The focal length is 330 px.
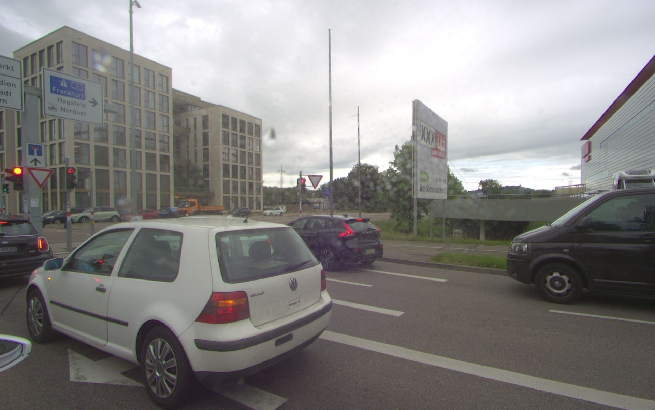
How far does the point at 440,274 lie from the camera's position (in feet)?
27.6

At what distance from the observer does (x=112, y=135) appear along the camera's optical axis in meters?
53.7

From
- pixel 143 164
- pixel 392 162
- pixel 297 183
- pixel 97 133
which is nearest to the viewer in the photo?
pixel 297 183

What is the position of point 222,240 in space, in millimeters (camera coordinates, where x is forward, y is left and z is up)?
(2782, 878, -235)

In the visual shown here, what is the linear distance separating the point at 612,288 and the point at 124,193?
209ft

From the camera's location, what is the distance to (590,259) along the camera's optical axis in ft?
17.9

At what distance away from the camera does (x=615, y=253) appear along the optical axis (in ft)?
17.3

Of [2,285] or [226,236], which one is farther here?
[2,285]

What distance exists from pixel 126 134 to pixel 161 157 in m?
6.95

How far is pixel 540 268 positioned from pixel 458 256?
12.6 ft

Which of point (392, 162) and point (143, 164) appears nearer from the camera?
point (392, 162)

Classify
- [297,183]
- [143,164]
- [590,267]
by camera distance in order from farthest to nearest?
[143,164], [297,183], [590,267]

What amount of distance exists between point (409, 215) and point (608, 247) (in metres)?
26.0

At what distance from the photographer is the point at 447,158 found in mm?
18999

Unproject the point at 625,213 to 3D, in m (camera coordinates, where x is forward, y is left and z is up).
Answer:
(6.12, -5.44, -0.04)

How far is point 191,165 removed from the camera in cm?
7835

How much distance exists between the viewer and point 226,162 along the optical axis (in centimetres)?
7521

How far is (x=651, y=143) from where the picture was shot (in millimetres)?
68795

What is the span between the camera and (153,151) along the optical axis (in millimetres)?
59873

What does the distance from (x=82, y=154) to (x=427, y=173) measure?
53894 mm

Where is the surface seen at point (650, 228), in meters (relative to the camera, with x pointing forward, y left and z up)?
(5.22, -5.03, -0.26)

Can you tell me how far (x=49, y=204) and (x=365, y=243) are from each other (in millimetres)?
62263

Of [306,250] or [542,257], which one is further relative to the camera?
[542,257]
